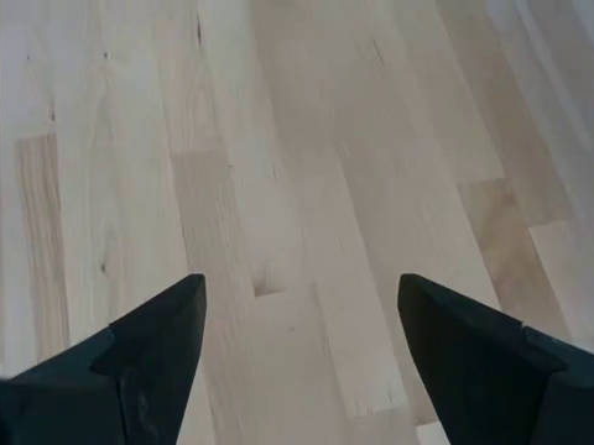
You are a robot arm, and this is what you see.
1. The spot at pixel (464,320) or the spot at pixel (483,245), which one's closer? Answer in a sentence.
Between the spot at pixel (483,245) and the spot at pixel (464,320), the one more in the foreground is the spot at pixel (464,320).
2. Checking: how far is the spot at pixel (149,126) from my camera right now? Answer in a sentence.
The distance between the lens and the spot at pixel (149,126) is 13.5 in.
3. Is distance camera to the spot at pixel (66,268) smaller than 29 in?
Yes.
4. The spot at pixel (415,422) to the spot at pixel (464,320), how far? Answer in a sentence.
The actual distance between the spot at pixel (415,422) and the spot at pixel (464,320) is close to 9.9 in.
5. Using depth, how far is the spot at pixel (537,151) from the spot at pixel (483,245)? Answer in a sentence.
The Euclidean distance from the spot at pixel (537,151) to the spot at pixel (483,245) measures 4.2 in.
6. What is the distance between the camera and the spot at pixel (537,151)? Answer in a sentence.
In camera coordinates, the spot at pixel (537,151) has a depth of 14.3 in.
7. I'd like the distance from the camera to the spot at pixel (547,362). Answer in a sentence.
From the viewpoint of this photo, the spot at pixel (547,362) is 2.5 in away.
